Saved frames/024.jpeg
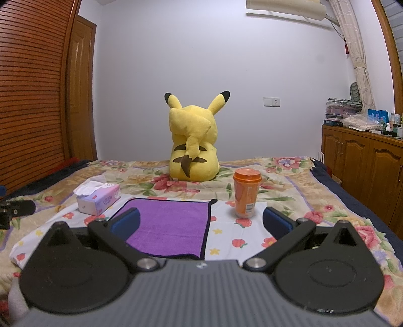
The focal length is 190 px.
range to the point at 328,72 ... 1483 mm.
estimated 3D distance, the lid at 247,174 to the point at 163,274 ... 457 mm.
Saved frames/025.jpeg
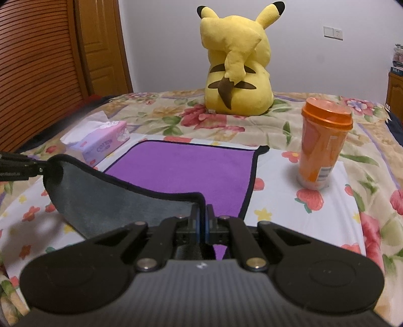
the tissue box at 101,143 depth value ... 392 mm.
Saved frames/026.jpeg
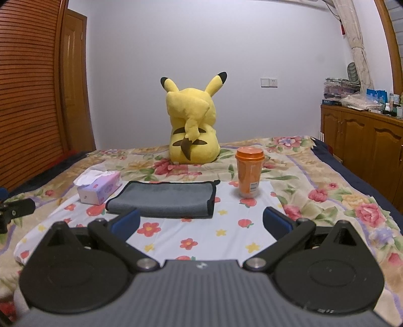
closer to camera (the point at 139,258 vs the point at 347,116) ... The point at 139,258.
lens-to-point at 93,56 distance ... 1597 mm.
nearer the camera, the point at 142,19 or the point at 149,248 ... The point at 149,248.
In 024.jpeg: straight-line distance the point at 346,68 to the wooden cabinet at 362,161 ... 1207 mm.
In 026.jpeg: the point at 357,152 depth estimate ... 1091 mm.
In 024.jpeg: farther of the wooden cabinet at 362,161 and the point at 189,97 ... The point at 189,97.
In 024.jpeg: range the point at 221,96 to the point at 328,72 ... 1516 mm.
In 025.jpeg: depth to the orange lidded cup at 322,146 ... 218 mm.
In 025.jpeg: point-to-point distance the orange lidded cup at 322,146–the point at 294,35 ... 1408 mm.
